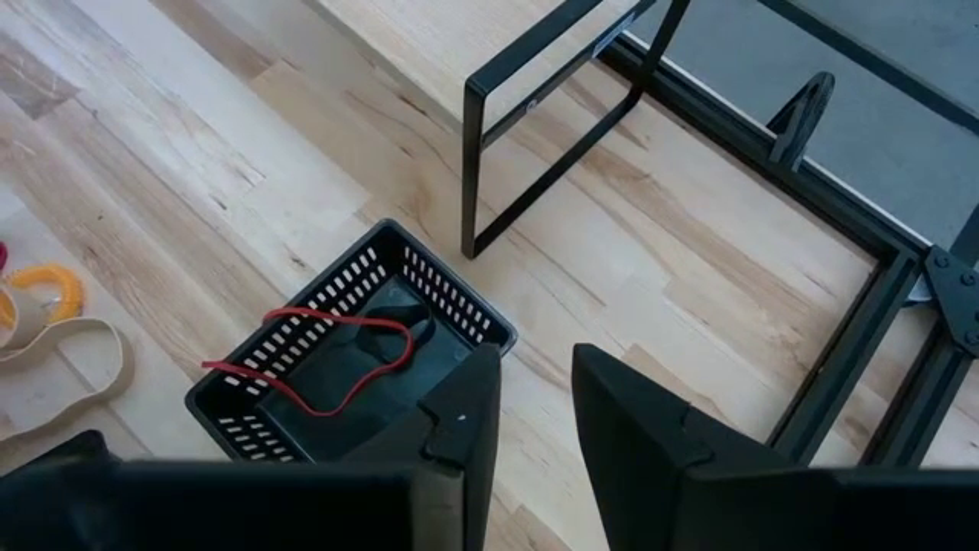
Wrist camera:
Q1. left or right of the gripper, the smaller tray at column 354, row 360?
A1. left

Q2. What's the approach distance from the fingertips to the smaller tray at column 354, row 360 (centimetres)?
A2. 19.4 centimetres

